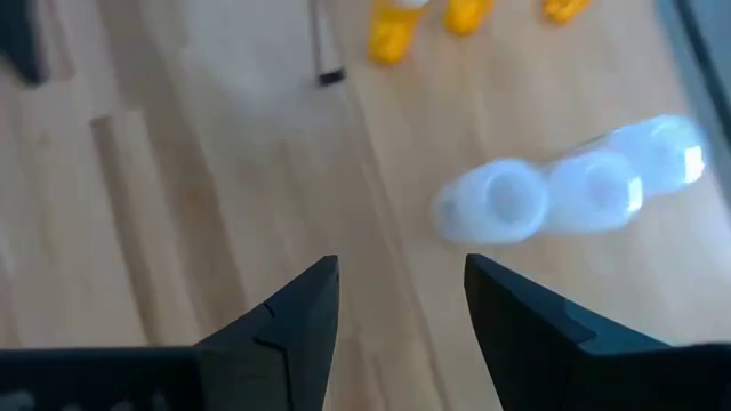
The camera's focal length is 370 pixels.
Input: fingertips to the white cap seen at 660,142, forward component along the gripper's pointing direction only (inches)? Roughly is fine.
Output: 2 in
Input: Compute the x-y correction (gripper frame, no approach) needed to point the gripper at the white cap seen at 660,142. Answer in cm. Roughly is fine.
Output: right 11 cm, up 3 cm
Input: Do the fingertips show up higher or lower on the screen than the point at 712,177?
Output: lower
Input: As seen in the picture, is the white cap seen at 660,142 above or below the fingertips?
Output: above
